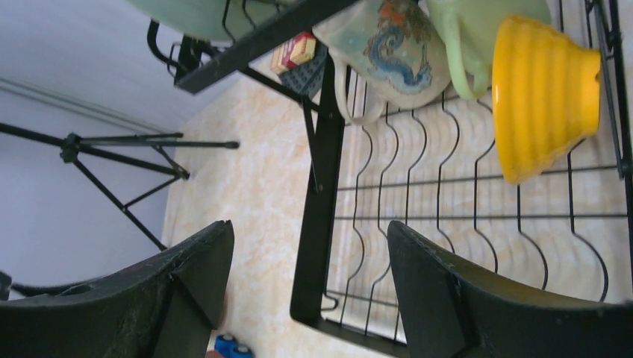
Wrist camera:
Question: point (96, 19) vs point (38, 179), which is further away
Answer: point (38, 179)

Question: Which has the larger depth value, point (260, 207) or point (629, 147)?
Answer: point (260, 207)

Question: How far from point (629, 147) is point (96, 19)? Answer in centimeters. Just the number.
Answer: 78.5

